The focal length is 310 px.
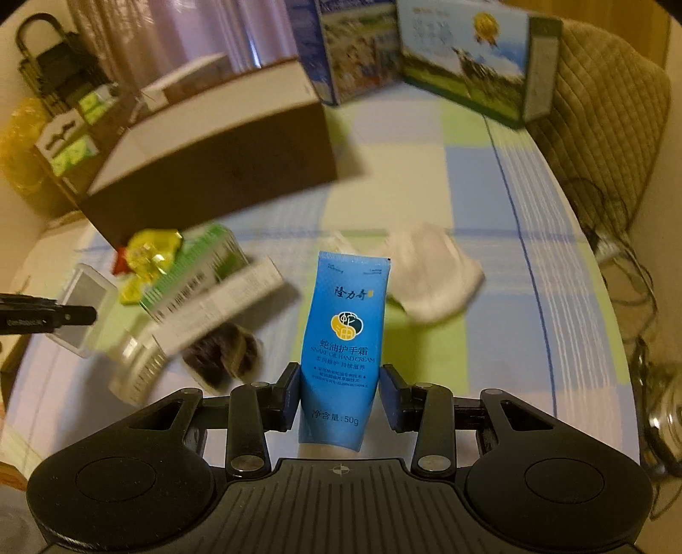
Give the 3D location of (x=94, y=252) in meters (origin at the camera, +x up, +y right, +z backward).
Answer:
(0.073, -0.426, -0.425)

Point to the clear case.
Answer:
[87,289]

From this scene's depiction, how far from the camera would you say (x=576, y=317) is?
23.8cm

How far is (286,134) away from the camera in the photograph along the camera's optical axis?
1.046ft

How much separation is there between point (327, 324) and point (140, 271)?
0.322 m

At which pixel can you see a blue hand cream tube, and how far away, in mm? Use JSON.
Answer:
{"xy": [345, 341], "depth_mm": 149}

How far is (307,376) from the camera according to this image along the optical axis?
0.141 metres

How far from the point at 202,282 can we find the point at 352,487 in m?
0.281

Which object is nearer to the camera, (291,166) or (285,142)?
(285,142)

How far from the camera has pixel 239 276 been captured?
26.9 centimetres

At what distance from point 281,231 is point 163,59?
168.6cm

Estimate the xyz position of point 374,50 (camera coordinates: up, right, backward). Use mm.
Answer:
(458, 63, -466)

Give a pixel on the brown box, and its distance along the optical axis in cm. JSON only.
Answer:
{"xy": [204, 170], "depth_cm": 32.7}

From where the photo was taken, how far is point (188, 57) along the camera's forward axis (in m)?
1.168

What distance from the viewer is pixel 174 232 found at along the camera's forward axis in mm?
383

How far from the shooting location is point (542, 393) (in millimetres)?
212

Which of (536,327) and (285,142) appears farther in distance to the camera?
(285,142)

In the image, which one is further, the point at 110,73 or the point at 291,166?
the point at 110,73

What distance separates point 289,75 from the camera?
1.476 feet

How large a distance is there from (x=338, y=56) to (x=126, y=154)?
0.410 m
